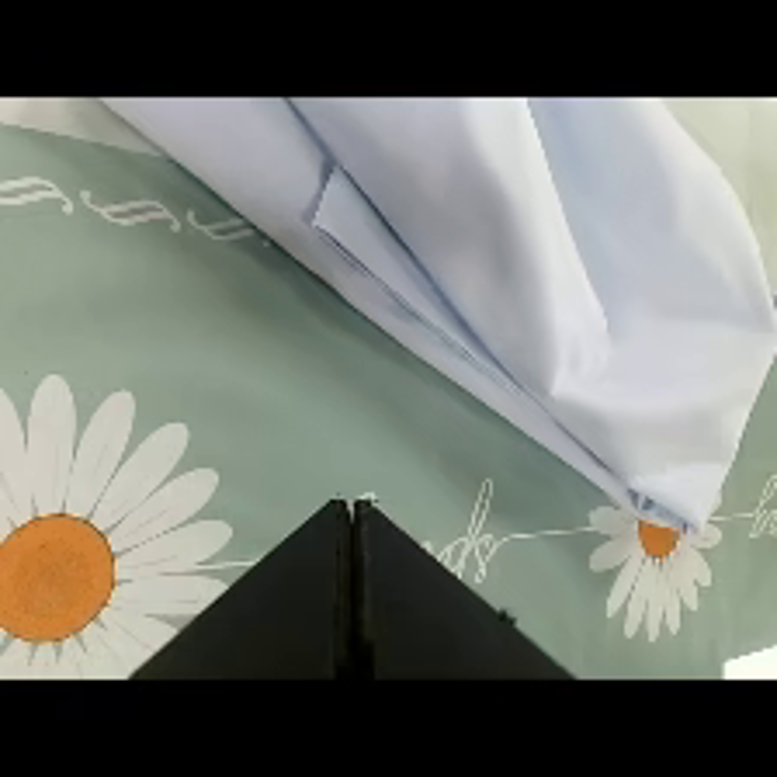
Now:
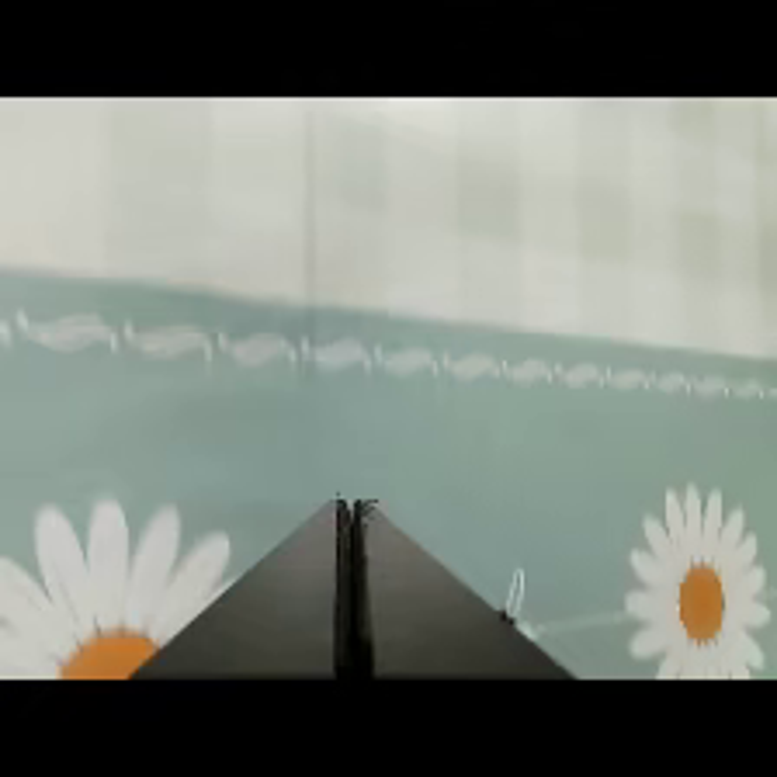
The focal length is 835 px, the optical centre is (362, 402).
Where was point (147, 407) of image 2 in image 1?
[99, 273]
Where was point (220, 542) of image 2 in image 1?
[179, 432]
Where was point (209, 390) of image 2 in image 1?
[170, 259]
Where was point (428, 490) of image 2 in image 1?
[399, 388]
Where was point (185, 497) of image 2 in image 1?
[139, 377]
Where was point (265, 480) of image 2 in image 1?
[227, 364]
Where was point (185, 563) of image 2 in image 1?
[136, 449]
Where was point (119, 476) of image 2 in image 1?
[65, 348]
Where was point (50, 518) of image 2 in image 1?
out of view
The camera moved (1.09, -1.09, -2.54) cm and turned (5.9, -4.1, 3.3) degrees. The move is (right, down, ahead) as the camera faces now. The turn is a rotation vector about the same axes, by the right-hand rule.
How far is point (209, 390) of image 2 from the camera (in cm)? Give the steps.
In image 1: (170, 259)
Lens distortion: small
Without the rotation = (170, 259) rotated by (-5.9, 4.1, -3.3) degrees = (229, 357)
Shift in y = 357 - 390 = -33 px
Pixels from centre = 357 - 402 = -45 px
Depth = (focal length · move down - pixels from centre · move ahead) / shift = (835 · (-1.09) - (-45) · (-2.54)) / (-33) = (-910.15 - 114.3) / (-33) = -1024.45 / (-33) = 31.0 cm
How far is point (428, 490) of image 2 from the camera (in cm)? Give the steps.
In image 1: (399, 388)
Lens distortion: small
Without the rotation = (399, 388) rotated by (-5.9, 4.1, -3.3) degrees = (461, 470)
Shift in x = 461 - 428 = 33 px
Pixels from centre = 461 - 362 = 99 px
Depth = (focal length · move right - pixels from centre · move ahead) / shift = (835 · 1.09 - 99 · (-2.54)) / 33 = (910.15 - (-251.46)) / 33 = 1161.61 / 33 = 35.2 cm
